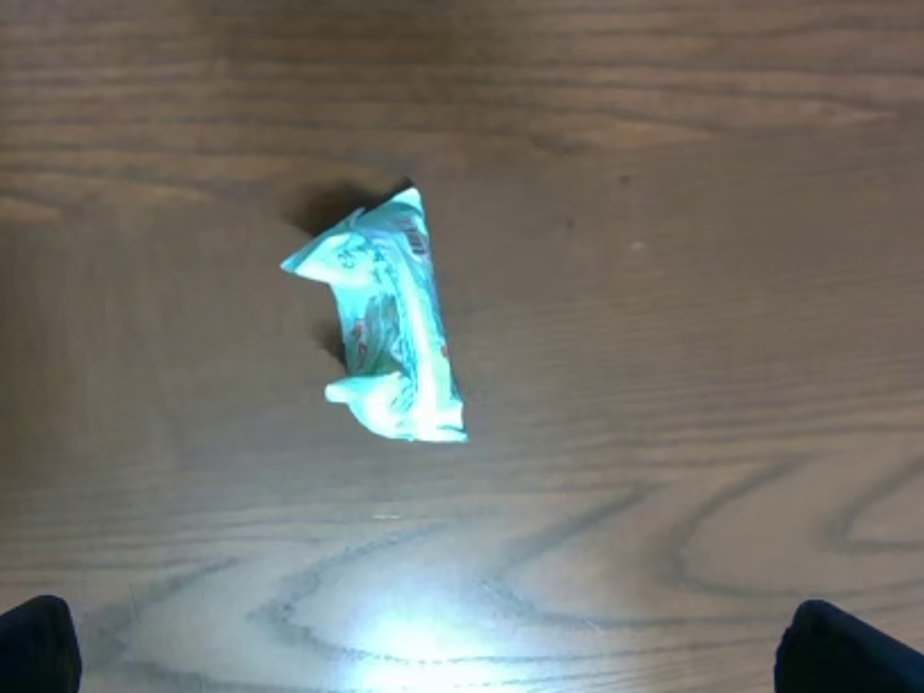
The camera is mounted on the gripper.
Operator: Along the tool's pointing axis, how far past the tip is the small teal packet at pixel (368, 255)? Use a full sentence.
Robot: The fingertips would come level with the small teal packet after a forward move of 28.3 centimetres.
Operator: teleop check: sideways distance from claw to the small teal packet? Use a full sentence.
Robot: Relative to the jaws, the side-to-side position of the small teal packet is 2.7 centimetres left.
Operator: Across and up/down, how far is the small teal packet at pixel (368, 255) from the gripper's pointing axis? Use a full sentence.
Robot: The in-plane displacement from the gripper axis to the small teal packet at pixel (368, 255) amounts to 2.7 centimetres left and 3.2 centimetres down.
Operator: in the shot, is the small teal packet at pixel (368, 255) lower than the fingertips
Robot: No.
